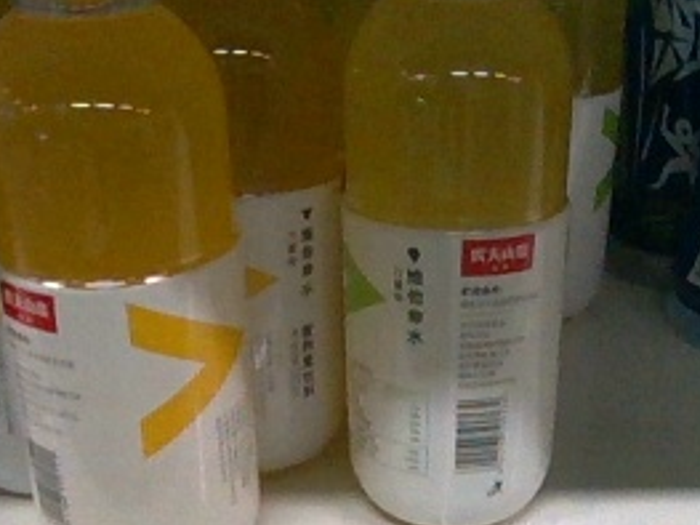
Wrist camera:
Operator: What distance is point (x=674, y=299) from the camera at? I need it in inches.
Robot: 17.7
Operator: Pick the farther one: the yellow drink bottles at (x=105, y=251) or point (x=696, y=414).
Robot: point (x=696, y=414)
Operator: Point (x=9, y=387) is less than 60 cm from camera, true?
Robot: yes
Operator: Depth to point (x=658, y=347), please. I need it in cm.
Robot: 44.1
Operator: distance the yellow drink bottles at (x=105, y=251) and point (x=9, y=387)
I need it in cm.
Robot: 9.2
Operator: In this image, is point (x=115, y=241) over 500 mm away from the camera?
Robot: no
